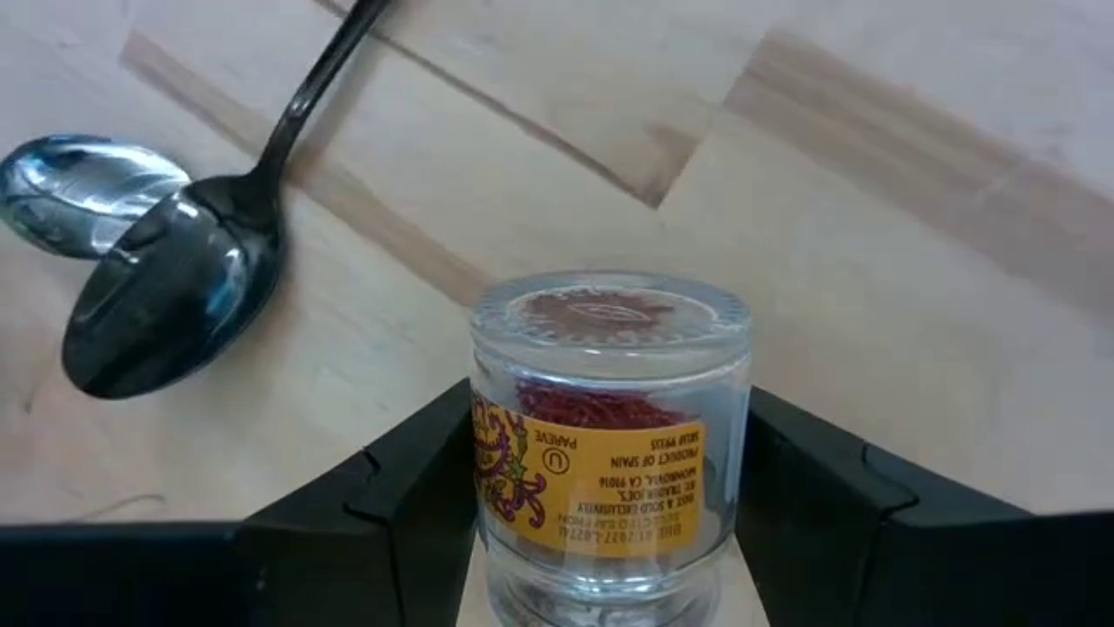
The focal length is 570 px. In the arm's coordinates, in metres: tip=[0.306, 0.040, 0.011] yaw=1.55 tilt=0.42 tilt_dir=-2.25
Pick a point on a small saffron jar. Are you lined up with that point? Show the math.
Small saffron jar: at (608, 434)
Spot straight below the gripper: (608, 406)
Error right in the picture: about 0.010 m
Error up in the picture: about 0.007 m, ignoring height (the point only appears below the landing spot because of the viewpoint)
Picture right, in the arm's axes = (cos(yaw), sin(yaw)) = (cos(1.55), sin(1.55)) = (0.021, 1.000)
Picture up, in the arm's axes = (-sin(yaw), cos(yaw)) = (-1.000, 0.021)
Move = error right * picture right + error up * picture up = 0.010 * (0.021, 1.000) + 0.007 * (-1.000, 0.021) = (-0.007, 0.010) m
New position = tip + move = (0.306, 0.040) + (-0.007, 0.010) = (0.299, 0.050) m
Length of the move = sqrt((-0.007)^2 + 0.010^2) = 0.012 m
Lined up (within 0.02 m)? 0.012 < 0.02, so yes
